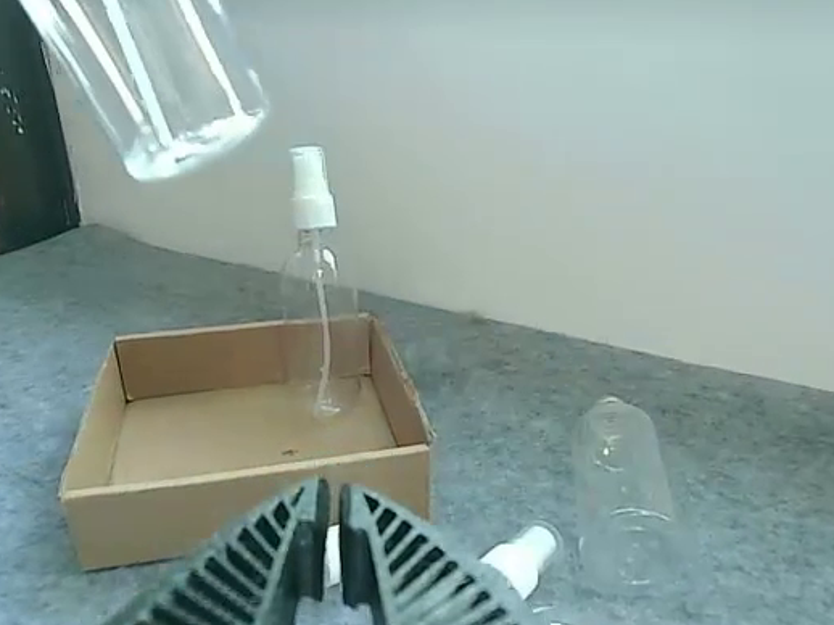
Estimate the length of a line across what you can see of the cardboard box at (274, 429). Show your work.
Real size ≈ 15.6 cm
Opposite edges: (69, 458), (421, 409)
Apparent size = √((421 − 69)² + (458 − 409)²) = 355 px
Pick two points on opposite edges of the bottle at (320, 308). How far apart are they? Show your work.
Real size ≈ 14.6 cm
Opposite edges: (315, 146), (324, 417)
Apparent size = √((324 − 315)² + (417 − 146)²) = 271 px
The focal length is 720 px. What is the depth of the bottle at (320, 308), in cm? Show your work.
Distance = focal length × real size ÷ apparent size = 720 × 14.6 ÷ 271 = 38.8 cm
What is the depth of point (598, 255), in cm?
45.9
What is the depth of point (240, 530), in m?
0.114
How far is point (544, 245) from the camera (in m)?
0.476
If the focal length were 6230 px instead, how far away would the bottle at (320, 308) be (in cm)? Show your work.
Distance = focal length × real size ÷ apparent size = 6230 × 14.6 ÷ 271 = 335.6 cm
